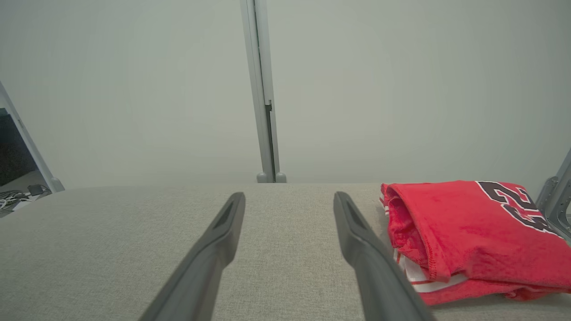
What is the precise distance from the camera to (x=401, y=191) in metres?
0.302

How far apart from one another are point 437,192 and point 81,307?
1.537 feet

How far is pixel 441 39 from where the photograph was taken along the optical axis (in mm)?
586

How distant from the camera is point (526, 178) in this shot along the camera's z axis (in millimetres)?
714

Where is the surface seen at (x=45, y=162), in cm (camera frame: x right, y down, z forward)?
(-107.5, -6.5, 96.4)

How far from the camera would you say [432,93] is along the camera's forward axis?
2.129 feet

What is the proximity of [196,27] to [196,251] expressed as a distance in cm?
79.2

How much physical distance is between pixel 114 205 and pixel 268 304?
41.4cm

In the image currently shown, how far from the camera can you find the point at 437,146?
715 mm

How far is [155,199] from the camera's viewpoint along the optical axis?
472 millimetres

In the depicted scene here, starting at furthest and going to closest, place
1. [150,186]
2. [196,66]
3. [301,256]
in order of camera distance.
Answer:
[196,66], [150,186], [301,256]

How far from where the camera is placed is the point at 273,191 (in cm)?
46.6

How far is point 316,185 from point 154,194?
1.206 feet

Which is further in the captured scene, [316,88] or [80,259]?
[316,88]

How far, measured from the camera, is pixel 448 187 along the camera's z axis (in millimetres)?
301

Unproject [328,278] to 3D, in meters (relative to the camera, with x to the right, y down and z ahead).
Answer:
(0.055, 0.123, 0.262)

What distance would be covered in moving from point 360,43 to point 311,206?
1.686ft

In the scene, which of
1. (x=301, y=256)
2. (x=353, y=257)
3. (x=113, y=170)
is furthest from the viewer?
(x=113, y=170)

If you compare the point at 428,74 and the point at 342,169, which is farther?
the point at 342,169

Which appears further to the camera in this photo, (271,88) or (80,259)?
(271,88)

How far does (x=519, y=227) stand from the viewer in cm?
23.2

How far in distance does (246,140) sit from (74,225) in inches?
20.75

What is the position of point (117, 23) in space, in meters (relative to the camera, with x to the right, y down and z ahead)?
(-0.521, -0.485, 0.678)
